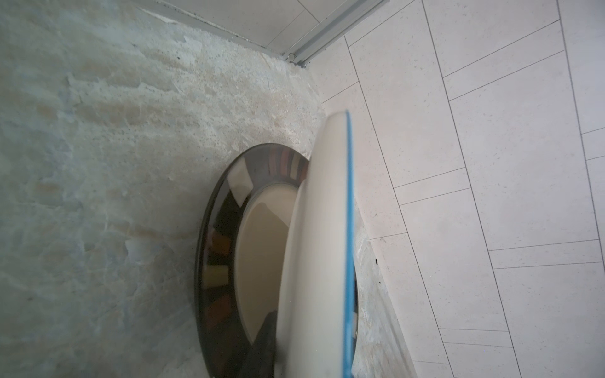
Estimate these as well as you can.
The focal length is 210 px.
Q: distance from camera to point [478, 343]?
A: ~461 mm
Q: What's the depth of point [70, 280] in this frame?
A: ~93 mm
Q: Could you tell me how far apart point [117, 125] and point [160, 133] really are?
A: ~23 mm
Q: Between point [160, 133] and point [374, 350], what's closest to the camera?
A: point [160, 133]
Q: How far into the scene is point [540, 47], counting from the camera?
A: ~296 mm
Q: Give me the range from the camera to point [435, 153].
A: ~390 mm
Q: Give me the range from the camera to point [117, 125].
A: ~121 mm
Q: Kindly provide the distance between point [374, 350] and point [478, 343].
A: ~312 mm
